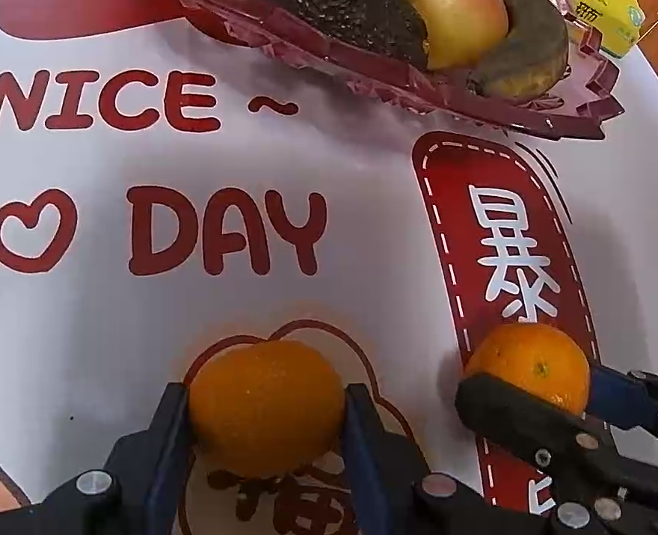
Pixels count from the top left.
I need the actual distance from point (620, 243) to point (637, 136), not the on-screen one. Tell me briefly.
Answer: About 6.7 inches, straight-line.
Checking: how far is point (162, 301) from my camera right now? Tell me briefly.
Answer: I'd estimate 5.2 inches.
Checking: how far is point (620, 243) from my camera right now? Tell me briefly.
Answer: That's 10.0 inches.
How far off is point (537, 260) from point (61, 210)? Tell me briefly.
Answer: About 8.0 inches apart.
Does point (110, 271) appear deeper in the image than point (537, 260)? True or false?
Answer: false
